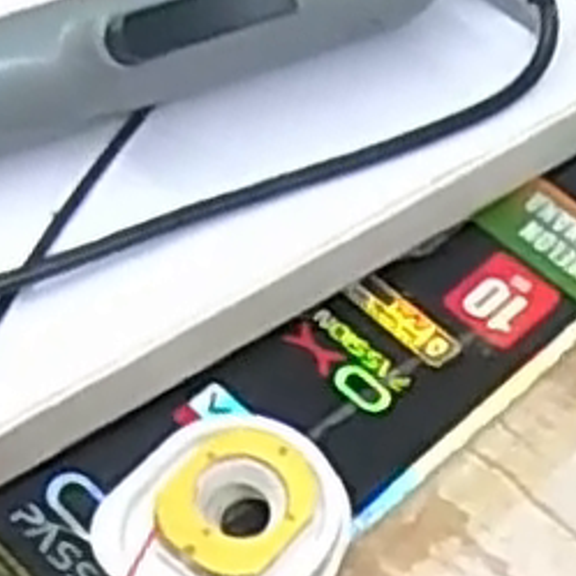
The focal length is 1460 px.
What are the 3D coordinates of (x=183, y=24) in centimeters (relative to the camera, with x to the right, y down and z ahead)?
(-2.6, -6.6, 36.9)

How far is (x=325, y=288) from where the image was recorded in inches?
15.66

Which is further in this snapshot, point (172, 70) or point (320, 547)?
point (172, 70)

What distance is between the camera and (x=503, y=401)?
393 millimetres

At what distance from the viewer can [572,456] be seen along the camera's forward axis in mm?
385

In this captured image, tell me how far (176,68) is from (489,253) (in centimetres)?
10.2

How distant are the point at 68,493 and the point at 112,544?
1.13 inches

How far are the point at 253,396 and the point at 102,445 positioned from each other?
0.142 ft

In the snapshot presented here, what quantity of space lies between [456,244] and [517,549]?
96mm

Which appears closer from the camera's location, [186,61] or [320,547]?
[320,547]

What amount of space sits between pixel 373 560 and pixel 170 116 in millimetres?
133

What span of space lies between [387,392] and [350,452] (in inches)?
0.84

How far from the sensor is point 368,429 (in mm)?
386

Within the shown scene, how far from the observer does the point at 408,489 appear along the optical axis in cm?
37.5

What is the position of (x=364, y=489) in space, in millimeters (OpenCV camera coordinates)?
(20, 51, 372)

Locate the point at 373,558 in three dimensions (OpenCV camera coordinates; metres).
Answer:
(0.021, 0.068, 0.362)

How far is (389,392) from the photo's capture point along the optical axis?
39.2 cm

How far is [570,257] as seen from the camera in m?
0.42

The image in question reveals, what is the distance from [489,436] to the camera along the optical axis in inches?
15.25

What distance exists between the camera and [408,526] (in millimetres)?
368
